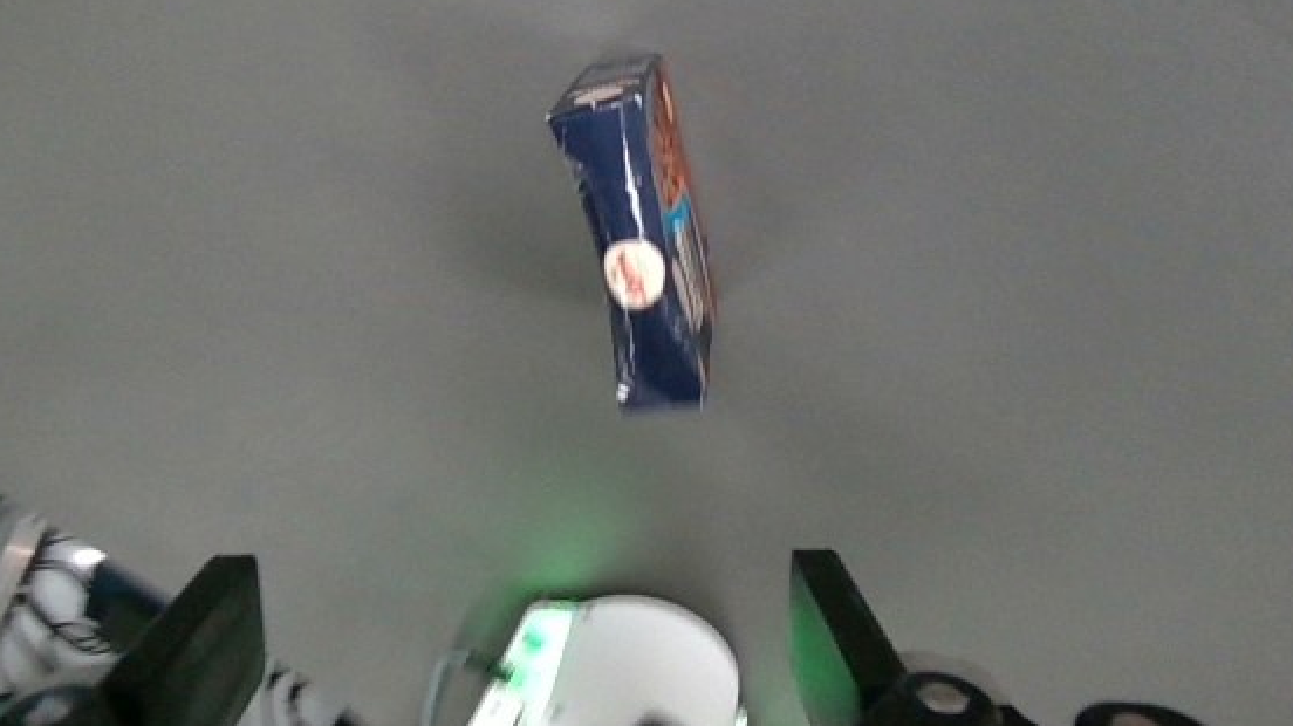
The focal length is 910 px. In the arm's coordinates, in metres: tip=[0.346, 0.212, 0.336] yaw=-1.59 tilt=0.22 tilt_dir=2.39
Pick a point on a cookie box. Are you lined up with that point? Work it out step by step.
Cookie box: at (638, 233)
Going straight down, the gripper lands at: (628, 224)
Error right in the image ~ 0.003 m
Error up in the image ~ -0.004 m
Image right, in the arm's axes = (cos(yaw), sin(yaw)) = (cos(-1.59), sin(-1.59)) = (-0.019, -1.000)
Image up, in the arm's axes = (-sin(yaw), cos(yaw)) = (1.000, -0.019)
Move = error right * image right + error up * image up = 0.003 * (-0.019, -1.000) + (-0.004) * (1.000, -0.019) = (-0.004, -0.003) m
Target = tip + move = (0.346, 0.212) + (-0.004, -0.003) = (0.342, 0.209) m
Length of the move = sqrt((-0.004)**2 + (-0.003)**2) = 0.005 m
Lined up (within 0.02 m)? 0.005 < 0.02, so yes
